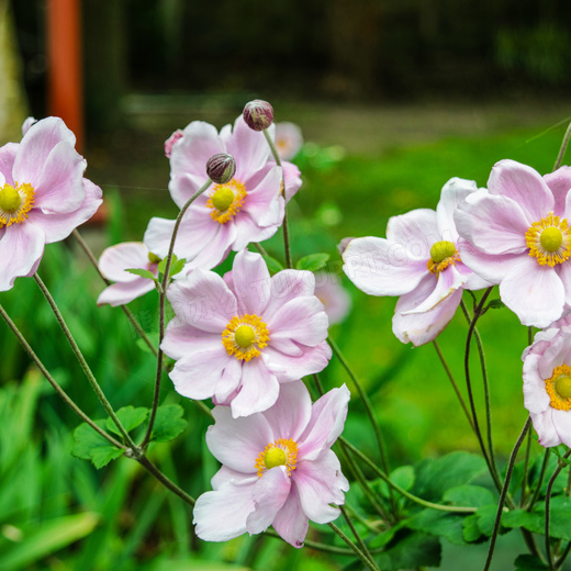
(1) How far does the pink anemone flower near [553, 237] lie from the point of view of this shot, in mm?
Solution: about 413 millimeters
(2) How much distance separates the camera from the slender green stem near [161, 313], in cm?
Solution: about 42.4 centimeters
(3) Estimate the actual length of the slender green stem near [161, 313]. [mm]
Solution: about 94 millimeters
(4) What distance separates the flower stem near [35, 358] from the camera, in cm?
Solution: about 41.9 centimeters
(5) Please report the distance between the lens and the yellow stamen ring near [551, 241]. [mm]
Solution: about 413 millimeters
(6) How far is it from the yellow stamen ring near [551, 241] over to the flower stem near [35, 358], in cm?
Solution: about 17.9 centimeters
